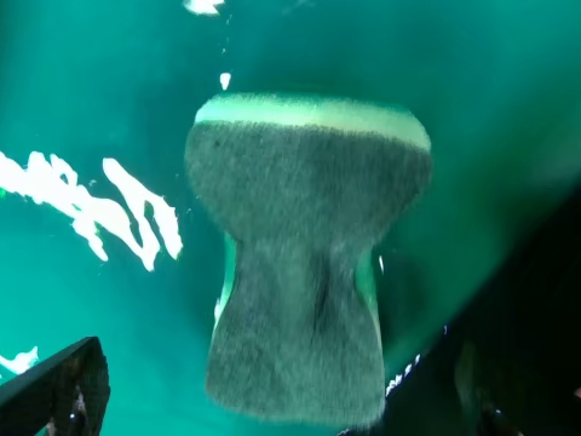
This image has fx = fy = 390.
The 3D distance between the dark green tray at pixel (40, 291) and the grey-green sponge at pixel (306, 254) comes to 4 inches.
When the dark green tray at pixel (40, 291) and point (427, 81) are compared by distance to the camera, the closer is point (427, 81).
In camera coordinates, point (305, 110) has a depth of 3 inches.
